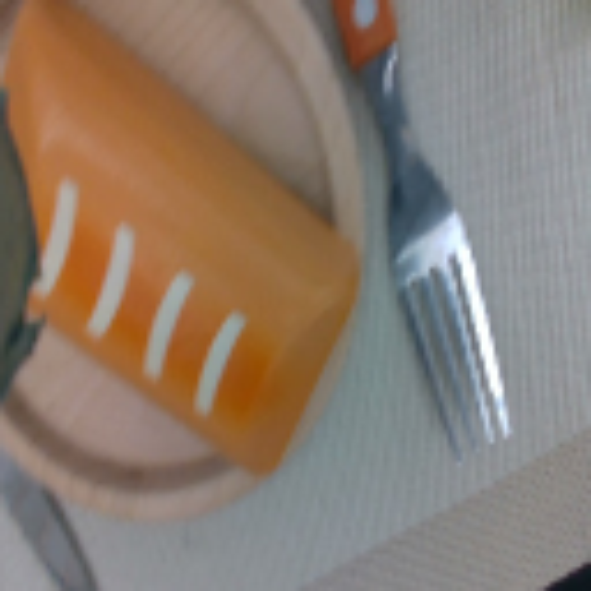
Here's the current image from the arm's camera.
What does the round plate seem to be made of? The round plate seems to be made of pale wood.
The point at (113, 464) — depth, in inches? 7.5
Find the distance between the pale round wooden plate at pixel (348, 173) and the camera. (in inches) 6.1
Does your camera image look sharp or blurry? The image looks rather blurry and low in detail.
How far is the pale round wooden plate at pixel (348, 173) located from the point at (560, 491), in inches? 4.6
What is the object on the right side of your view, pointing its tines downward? It is a fork.
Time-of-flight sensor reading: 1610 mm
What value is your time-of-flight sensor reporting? My time-of-flight sensor is reporting 1610 mm.
i need the depth for the orange-yellow bread loaf at pixel (173, 256)
(in inches) 5.4
